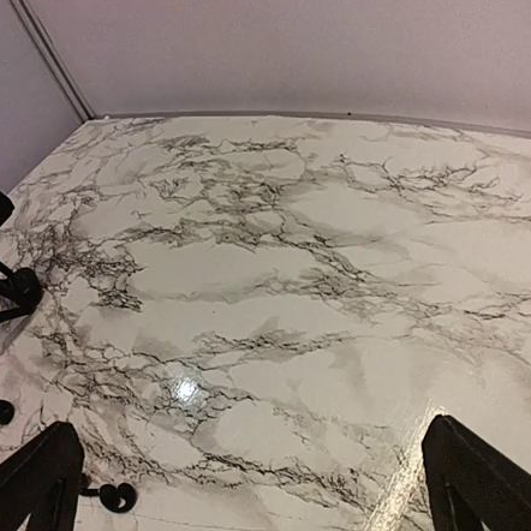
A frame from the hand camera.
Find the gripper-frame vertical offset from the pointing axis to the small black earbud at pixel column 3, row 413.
Down: 209 millimeters

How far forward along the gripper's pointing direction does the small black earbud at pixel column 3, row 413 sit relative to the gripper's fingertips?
163 millimeters

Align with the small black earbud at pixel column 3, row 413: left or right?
Left

